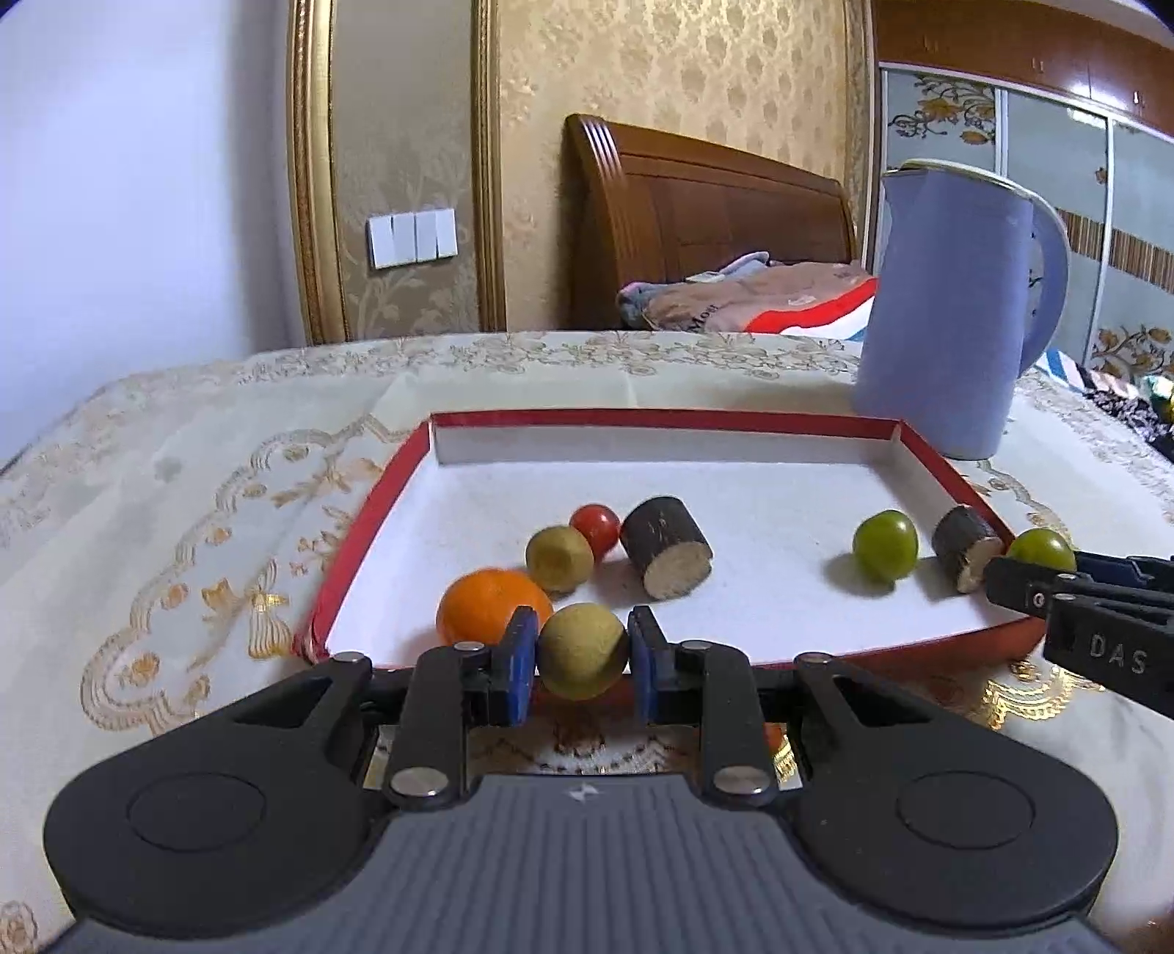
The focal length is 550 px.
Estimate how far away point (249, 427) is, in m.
0.404
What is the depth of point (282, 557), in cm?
25.5
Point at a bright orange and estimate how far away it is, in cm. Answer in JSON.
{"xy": [491, 605], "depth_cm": 19.0}
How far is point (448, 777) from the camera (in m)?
0.061
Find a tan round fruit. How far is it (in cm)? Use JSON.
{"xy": [583, 649], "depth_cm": 13.5}
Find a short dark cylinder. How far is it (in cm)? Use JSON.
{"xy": [667, 557], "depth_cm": 22.8}
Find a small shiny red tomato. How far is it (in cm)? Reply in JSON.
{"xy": [596, 528], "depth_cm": 25.4}
